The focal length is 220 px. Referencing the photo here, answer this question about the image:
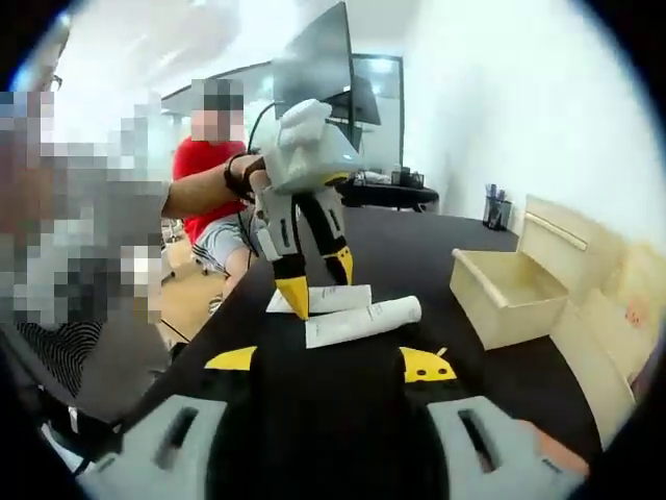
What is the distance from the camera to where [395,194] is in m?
1.261

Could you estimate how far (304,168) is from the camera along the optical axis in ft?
0.535

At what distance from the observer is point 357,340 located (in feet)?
0.638

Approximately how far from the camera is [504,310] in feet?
0.487

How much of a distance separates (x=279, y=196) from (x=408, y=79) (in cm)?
239.8

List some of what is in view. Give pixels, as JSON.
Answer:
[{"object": "open drawer", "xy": [505, 292]}]

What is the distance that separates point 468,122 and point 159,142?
3.275 metres

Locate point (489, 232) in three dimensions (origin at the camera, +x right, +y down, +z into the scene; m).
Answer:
(0.463, -0.049, 0.529)

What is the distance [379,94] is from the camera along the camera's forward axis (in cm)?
199.4

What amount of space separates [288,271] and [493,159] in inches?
33.67

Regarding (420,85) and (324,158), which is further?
(420,85)

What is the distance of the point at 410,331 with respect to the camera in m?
0.203

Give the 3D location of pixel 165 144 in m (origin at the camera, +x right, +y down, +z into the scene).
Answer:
(-2.182, -1.378, 2.017)

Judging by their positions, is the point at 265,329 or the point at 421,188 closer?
the point at 265,329

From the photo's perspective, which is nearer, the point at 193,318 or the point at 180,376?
the point at 180,376

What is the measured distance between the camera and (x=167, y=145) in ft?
6.651

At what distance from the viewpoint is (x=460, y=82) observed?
726 mm

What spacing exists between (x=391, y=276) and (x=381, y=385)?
0.183 metres
